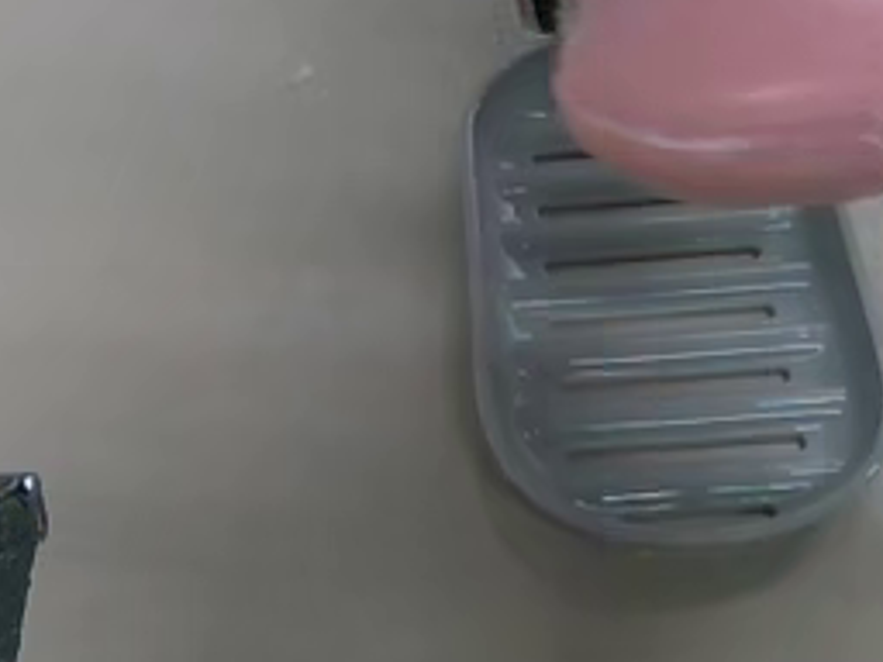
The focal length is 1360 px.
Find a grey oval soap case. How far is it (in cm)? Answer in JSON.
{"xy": [681, 349], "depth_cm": 19.2}
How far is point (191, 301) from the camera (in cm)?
20.3
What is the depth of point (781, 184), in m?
0.114
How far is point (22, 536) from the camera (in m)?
0.097
